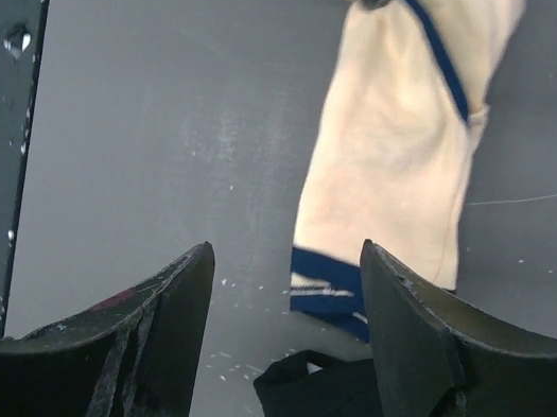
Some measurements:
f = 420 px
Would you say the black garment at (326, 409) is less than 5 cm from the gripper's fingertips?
No.
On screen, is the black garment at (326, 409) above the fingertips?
No.
